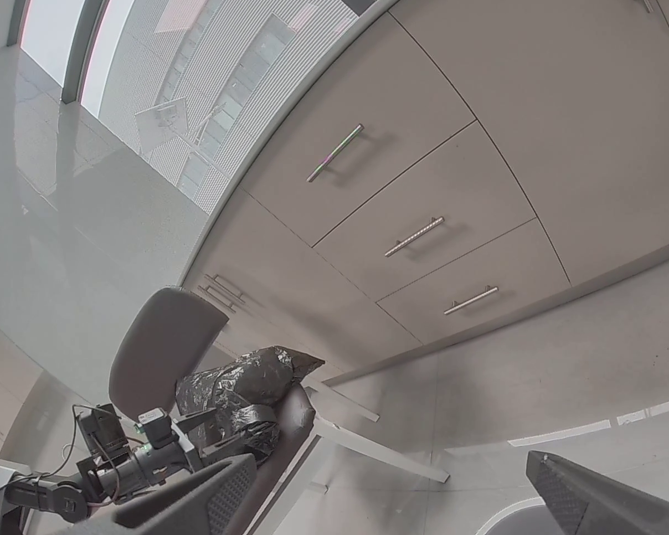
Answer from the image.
Query: the spot at (262, 61) or the spot at (273, 521) nearer to camera
Result: spot at (273, 521)
Query: How much distance separates the camera from the spot at (437, 497)? [cm]
Result: 53.4
Query: What's the as-the-crow-flies distance from the spot at (453, 229) to the spot at (174, 329)? [cm]
Result: 70.7
Query: Which object, the spot at (570, 119) or the spot at (453, 229), has more distance to the camera?
Result: spot at (453, 229)
Query: Work out how far the spot at (174, 329) is from the camera's viewpoint. [cm]
Result: 69.1
Query: Is the spot at (147, 375) out past 30 centimeters from the camera?
Result: yes
Query: I want to know how far the spot at (570, 119) is from the spot at (437, 497). [cm]
Result: 84.8
